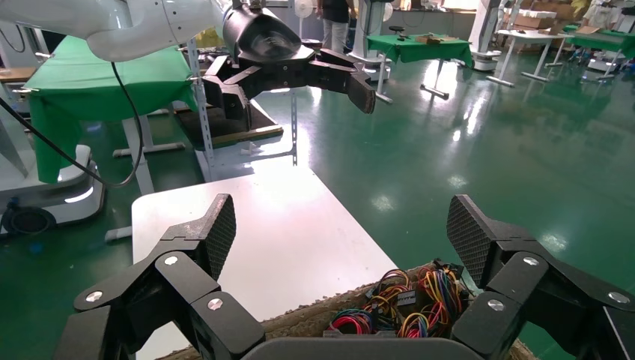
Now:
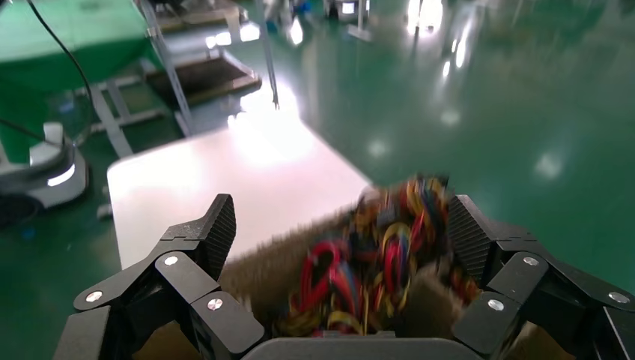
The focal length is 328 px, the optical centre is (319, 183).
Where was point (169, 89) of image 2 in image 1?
[198, 129]
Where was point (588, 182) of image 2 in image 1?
[592, 267]
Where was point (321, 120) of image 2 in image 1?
[332, 173]
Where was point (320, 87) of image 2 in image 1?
[336, 140]
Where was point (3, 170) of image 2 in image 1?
[29, 183]
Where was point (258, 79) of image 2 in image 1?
[280, 129]
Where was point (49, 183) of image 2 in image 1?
[66, 201]
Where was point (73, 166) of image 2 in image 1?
[91, 187]
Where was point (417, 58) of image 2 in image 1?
[430, 123]
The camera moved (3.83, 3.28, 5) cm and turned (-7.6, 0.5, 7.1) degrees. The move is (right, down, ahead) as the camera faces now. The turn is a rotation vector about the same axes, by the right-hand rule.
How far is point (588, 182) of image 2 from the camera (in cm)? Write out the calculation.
Match in image 1: (592, 267)
Lens distortion: small
With the camera's turn undone = (592, 267) rotated by (7.6, -0.5, -7.1) degrees = (588, 189)
Shift in y = 189 - 182 = 7 px, too small to triangulate
Estimated depth ≈ 164.8 cm
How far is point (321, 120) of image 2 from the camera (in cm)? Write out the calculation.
Match in image 1: (332, 173)
Lens distortion: small
With the camera's turn undone = (332, 173) rotated by (7.6, -0.5, -7.1) degrees = (325, 128)
Shift in y = 128 - 120 = 8 px, too small to triangulate
Estimated depth ≈ 224.6 cm
